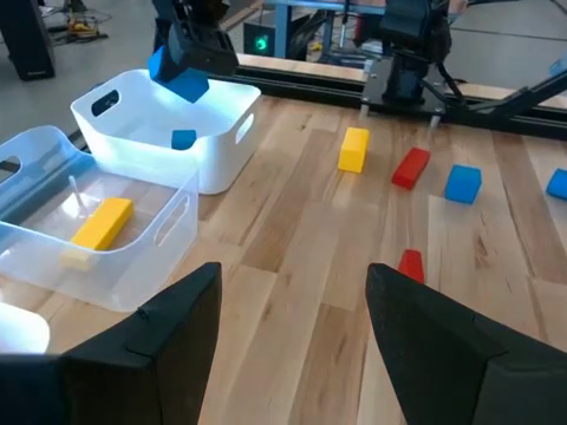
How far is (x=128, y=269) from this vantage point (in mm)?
275

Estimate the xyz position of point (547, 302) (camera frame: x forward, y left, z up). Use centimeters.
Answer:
(34.2, -23.1, -7.9)

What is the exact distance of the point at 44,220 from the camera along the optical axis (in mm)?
390

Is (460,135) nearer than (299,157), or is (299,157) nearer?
(299,157)

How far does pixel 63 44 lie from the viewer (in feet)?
11.09

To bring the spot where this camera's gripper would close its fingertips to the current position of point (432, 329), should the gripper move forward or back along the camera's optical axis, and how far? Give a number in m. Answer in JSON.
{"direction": "back", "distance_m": 0.036}

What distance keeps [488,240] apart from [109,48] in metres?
3.71

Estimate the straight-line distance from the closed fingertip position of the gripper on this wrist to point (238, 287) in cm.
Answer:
23.9

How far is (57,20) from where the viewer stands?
3523 millimetres

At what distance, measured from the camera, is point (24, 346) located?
23.6 cm

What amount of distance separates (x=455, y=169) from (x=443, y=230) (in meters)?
0.09

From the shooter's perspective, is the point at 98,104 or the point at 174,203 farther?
the point at 98,104

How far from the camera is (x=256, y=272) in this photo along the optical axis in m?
0.35

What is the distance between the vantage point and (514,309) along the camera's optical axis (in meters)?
0.34

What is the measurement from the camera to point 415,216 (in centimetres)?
42.4

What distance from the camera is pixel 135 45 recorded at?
3410mm

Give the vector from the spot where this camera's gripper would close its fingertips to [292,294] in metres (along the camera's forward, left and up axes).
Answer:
(0.226, -0.002, -0.052)

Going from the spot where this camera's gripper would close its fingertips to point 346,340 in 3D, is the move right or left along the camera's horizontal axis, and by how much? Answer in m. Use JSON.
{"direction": "right", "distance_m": 0.045}

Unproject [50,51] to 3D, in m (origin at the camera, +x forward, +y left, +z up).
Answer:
(2.812, 1.773, 1.225)

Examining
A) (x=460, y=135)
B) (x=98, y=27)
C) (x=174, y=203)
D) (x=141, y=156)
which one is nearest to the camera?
(x=174, y=203)

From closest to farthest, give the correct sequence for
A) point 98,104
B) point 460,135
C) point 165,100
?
1. point 98,104
2. point 165,100
3. point 460,135

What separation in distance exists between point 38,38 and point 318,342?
3.28 m

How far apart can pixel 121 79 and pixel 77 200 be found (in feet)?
0.58

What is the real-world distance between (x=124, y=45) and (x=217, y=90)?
3488mm

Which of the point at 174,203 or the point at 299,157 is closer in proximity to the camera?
the point at 174,203

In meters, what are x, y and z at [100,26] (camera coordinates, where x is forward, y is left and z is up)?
(3.780, 1.850, 1.884)

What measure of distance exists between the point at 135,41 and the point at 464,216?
3762 millimetres
